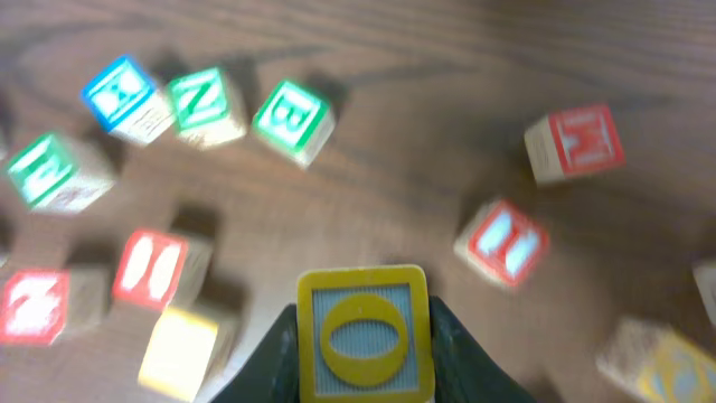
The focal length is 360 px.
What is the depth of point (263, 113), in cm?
18.5
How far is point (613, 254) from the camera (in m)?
0.19
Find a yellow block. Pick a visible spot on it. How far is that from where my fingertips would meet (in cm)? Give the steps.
Where the fingertips would meet: pixel (353, 333), depth ≈ 9.5 cm
Yellow block: pixel (177, 357), depth ≈ 17.3 cm
Forward = object depth − fingertip depth = 17.3 − 9.5 = 7.8 cm
Right of the fingertips ≈ -8.5 cm
Down from the fingertips ≈ 4.1 cm
Total distance = √(forward² + right² + down²) = √(7.8² + (-8.5)² + 4.1²) = 12.2 cm
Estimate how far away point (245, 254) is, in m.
0.21
